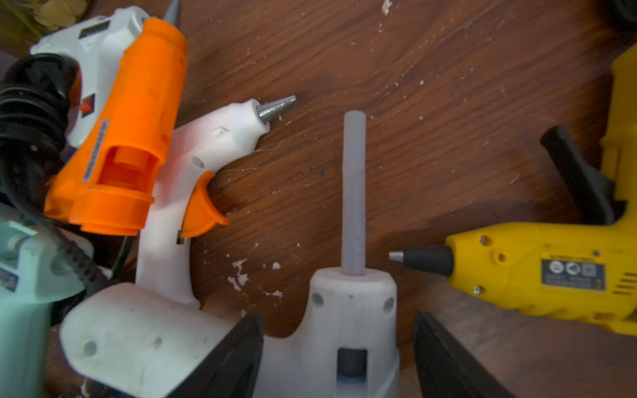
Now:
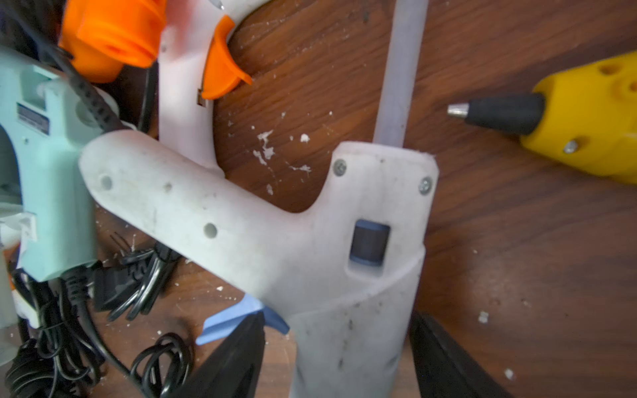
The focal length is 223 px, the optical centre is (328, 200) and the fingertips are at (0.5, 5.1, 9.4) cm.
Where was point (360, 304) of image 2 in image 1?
out of view
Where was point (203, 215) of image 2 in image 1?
[194, 364]
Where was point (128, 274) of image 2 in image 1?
out of view
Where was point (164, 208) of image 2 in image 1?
[153, 366]
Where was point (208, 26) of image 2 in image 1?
[191, 180]
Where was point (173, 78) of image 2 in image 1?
[156, 225]
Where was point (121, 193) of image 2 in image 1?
[106, 357]
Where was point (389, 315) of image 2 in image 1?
out of view
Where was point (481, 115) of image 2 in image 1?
[413, 261]
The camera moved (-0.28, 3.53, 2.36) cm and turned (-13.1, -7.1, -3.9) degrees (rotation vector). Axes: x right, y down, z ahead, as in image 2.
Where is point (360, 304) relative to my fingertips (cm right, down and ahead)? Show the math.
Match in image 1: out of view, so can't triangulate
Estimated depth ≈ 7.8 cm
Right of the camera ≈ 1.1 cm
Down from the camera ≈ 3.4 cm
Offset = (right, down, depth) − fingertips = (1.1, 3.4, 7.8) − (0.5, 5.1, 9.4) = (0.6, -1.7, -1.6) cm
Is that point where the fingertips would close? no
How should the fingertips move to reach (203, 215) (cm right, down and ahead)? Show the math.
Match in image 1: (194, 364)
Lens distortion: small, but non-square pixels can throw off triangulation
Estimated depth ≈ 8.8 cm
Right of the camera = (x − centre x) × depth ÷ focal length = (203 − 328) × 8.8 ÷ 223 = -4.9 cm
Down from the camera = (y − centre y) × depth ÷ focal length = (215 − 200) × 8.8 ÷ 223 = 0.6 cm
Offset = (right, down, depth) − fingertips = (-4.9, 0.6, 8.8) − (0.5, 5.1, 9.4) = (-5.4, -4.5, -0.6) cm
Is that point where the fingertips would close? no
